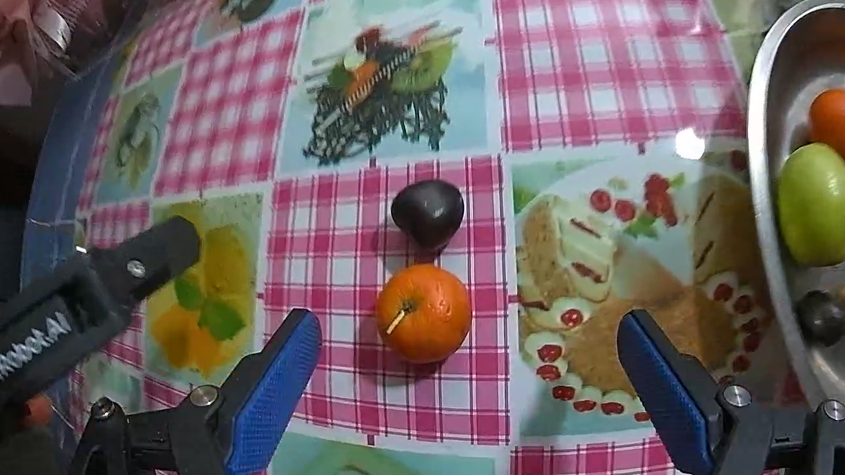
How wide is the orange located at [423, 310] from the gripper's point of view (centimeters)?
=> 3.5 cm
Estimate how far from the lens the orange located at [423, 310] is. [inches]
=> 5.2 in
